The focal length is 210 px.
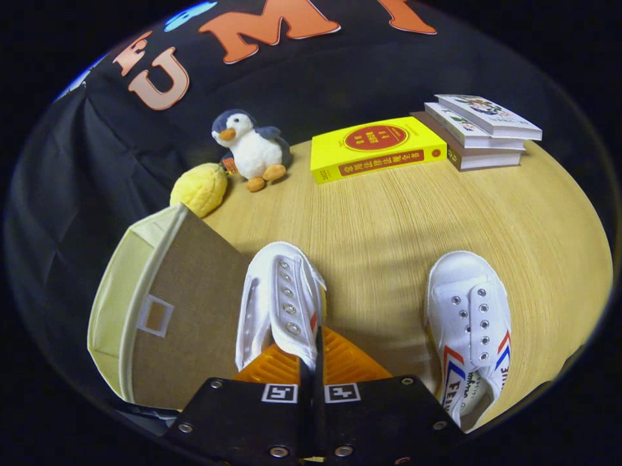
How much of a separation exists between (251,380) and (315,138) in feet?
1.69

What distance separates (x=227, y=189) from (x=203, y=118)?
0.38 m

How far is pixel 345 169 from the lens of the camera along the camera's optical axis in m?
0.36

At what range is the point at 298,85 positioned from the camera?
0.46 m

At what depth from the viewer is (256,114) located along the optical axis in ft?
1.86

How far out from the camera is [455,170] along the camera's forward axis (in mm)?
289

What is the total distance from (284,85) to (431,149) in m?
0.46

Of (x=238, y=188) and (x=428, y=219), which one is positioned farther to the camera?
(x=238, y=188)

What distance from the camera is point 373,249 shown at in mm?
267

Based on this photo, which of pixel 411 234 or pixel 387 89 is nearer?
pixel 411 234

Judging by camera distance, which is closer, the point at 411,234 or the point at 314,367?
the point at 314,367

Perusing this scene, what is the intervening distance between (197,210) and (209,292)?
0.34 metres

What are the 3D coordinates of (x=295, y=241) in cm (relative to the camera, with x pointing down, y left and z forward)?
(1.5, 2.4, 32.9)

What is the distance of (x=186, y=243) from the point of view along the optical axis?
18.5 cm

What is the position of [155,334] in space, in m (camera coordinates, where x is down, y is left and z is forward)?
(0.095, 0.129, 0.120)

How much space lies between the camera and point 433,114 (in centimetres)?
34.9

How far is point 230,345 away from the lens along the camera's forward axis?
7.81 inches
